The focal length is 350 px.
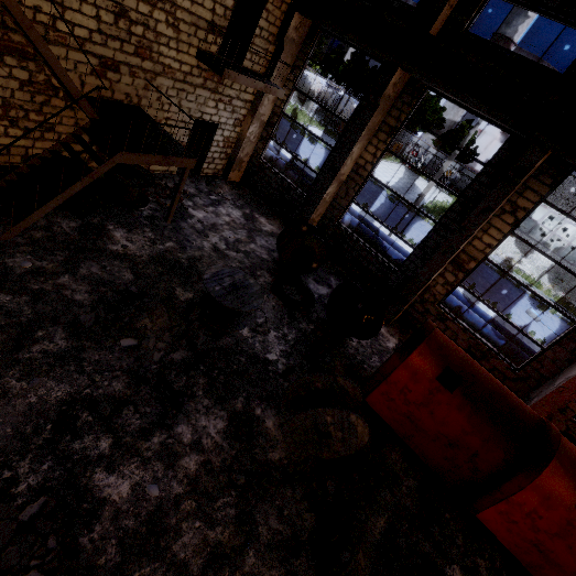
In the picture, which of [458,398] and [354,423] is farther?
[458,398]

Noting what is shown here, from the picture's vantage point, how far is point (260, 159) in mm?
14577

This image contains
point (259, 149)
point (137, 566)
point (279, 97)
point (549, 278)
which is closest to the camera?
point (137, 566)

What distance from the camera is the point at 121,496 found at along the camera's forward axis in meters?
4.95

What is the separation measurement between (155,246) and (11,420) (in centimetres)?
534

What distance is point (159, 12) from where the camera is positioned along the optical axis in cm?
872

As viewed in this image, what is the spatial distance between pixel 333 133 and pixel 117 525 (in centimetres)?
4124

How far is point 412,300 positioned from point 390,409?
14.5 feet

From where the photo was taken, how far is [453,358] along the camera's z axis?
8013 millimetres

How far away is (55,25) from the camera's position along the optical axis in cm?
741

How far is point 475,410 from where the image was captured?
24.8 feet

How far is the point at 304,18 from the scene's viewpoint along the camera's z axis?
460 inches

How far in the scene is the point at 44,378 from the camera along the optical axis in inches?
217

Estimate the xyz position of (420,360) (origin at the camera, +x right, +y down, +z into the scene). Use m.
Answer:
(2.85, 1.55, 7.96)

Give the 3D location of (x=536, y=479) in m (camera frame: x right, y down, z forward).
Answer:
(4.64, 3.56, 7.10)

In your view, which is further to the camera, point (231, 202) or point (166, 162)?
point (231, 202)

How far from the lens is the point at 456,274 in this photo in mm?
11293

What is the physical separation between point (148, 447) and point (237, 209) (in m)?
9.52

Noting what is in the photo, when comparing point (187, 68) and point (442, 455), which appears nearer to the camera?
point (442, 455)

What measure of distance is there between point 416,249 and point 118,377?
960cm

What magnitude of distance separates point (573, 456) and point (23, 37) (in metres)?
14.3

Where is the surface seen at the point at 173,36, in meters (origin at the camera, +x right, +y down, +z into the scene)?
(-3.25, -7.12, 9.41)

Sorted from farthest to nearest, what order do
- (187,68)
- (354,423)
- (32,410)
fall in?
(187,68)
(354,423)
(32,410)
